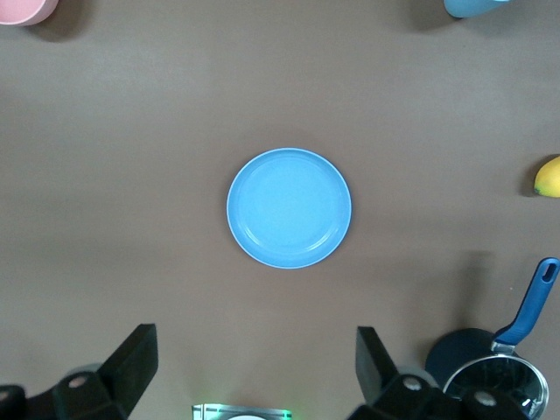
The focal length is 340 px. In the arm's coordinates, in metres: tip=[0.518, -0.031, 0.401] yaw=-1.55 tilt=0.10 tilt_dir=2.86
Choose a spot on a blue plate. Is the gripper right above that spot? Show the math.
Blue plate: pixel (289, 199)
Spot straight below the gripper: (280, 195)
Gap right in the image ≈ 0.014 m
Gap up in the image ≈ -0.005 m
Image right, in the arm's axes = (cos(yaw), sin(yaw)) = (cos(-1.55), sin(-1.55)) = (0.021, -1.000)
Image up, in the arm's axes = (-sin(yaw), cos(yaw)) = (1.000, 0.021)
Move = gap right × image right + gap up × image up = 0.014 × (0.021, -1.000) + (-0.005) × (1.000, 0.021) = (-0.005, -0.014) m
Goal = tip + move = (0.518, -0.031) + (-0.005, -0.014) = (0.513, -0.045) m
Length of the move = √((-0.005)² + (-0.014)²) = 0.015 m
Lined up (within 0.02 m)? 0.015 < 0.02, so yes
